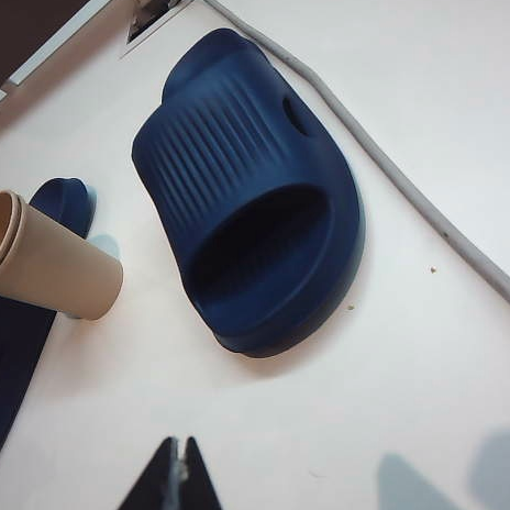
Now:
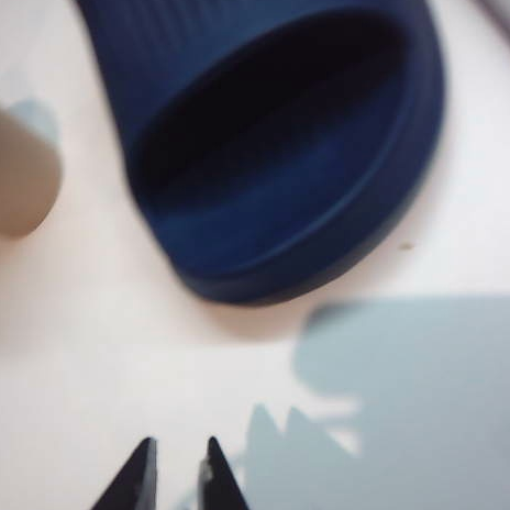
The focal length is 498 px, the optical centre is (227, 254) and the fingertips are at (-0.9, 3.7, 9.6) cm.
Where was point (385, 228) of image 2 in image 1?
[333, 296]
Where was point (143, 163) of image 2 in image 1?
[191, 275]
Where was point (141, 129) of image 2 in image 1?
[188, 256]
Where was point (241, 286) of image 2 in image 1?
[251, 339]
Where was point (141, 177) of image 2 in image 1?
[191, 284]
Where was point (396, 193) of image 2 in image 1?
[335, 275]
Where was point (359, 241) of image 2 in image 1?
[318, 305]
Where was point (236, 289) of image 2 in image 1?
[249, 342]
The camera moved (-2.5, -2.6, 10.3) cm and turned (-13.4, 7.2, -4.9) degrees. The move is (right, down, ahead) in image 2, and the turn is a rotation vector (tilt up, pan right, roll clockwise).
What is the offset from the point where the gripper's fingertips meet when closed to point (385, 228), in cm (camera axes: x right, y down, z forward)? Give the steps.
In image 1: (333, 296)
Lens distortion: small
With the camera's turn undone = (333, 296) rotated by (13.4, -7.2, 4.9) degrees = (270, 185)
Disparity in x = 270 - 385 = -115 px
Pixels from centre = 270 - 227 = 43 px
Depth = (focal length · move right - pixels from centre · move ahead) / disparity = (498 · (-2.5) - 43 · 10.3) / (-115) = (-1245 - 442.9) / (-115) = -1687.9 / (-115) = 14.7 cm
Right of the camera = (x - centre x) · depth / focal length = (385 - 227) · 14.7 / 498 = 4.7 cm
Down from the camera = (y - centre y) · depth / focal length = (228 - 254) · 14.7 / 498 = -0.8 cm
Offset = (right, down, depth) - fingertips = (4.7, -0.8, 14.7) - (-0.9, 3.7, 9.6) = (5.6, -4.5, 5.1) cm
If I closed now, would that point be between the fingertips? no
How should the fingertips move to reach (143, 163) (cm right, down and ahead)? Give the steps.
In image 1: (191, 275)
Lens distortion: small, but the shift is too small to rely on once the turn is undone
Depth ≈ 16.2 cm
Right of the camera = (x - centre x) · depth / focal length = (143 - 227) · 16.2 / 498 = -2.7 cm
Down from the camera = (y - centre y) · depth / focal length = (163 - 254) · 16.2 / 498 = -3.0 cm
Offset = (right, down, depth) - fingertips = (-2.7, -3.0, 16.2) - (-0.9, 3.7, 9.6) = (-1.8, -6.7, 6.6) cm
If I closed now, would that point be between the fingertips? no
